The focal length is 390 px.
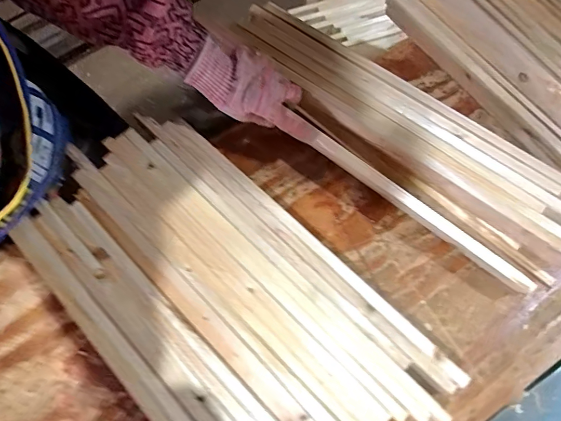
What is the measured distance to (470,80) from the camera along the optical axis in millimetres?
593

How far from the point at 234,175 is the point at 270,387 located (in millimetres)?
265

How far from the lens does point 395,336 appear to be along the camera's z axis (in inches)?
17.83

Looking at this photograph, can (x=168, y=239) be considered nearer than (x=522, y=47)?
Yes

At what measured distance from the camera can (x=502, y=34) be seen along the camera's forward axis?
0.568 m

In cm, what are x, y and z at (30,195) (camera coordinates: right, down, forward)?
(-29.1, -1.8, 47.0)

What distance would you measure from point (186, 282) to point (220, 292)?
0.141ft

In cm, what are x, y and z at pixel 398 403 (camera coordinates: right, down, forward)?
(13.1, 21.4, 43.0)

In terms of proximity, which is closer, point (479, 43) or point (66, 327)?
point (66, 327)

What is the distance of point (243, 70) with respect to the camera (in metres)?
0.481

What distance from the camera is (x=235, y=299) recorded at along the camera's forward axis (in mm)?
470

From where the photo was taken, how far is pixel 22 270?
1.729 ft

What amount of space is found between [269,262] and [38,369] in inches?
12.09

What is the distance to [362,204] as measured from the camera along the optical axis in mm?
551

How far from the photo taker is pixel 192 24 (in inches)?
17.67

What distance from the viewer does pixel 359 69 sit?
0.538 m

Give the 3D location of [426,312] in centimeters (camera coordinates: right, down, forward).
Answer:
(18.9, 13.2, 50.0)

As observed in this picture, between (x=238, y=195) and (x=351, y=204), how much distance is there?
0.525ft

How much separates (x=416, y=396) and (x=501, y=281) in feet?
0.646

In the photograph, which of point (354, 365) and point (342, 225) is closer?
point (354, 365)

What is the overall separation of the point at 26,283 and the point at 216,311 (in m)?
0.260

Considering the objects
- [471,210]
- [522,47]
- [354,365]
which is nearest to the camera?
[354,365]

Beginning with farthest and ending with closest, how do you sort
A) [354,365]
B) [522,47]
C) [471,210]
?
[522,47] → [471,210] → [354,365]
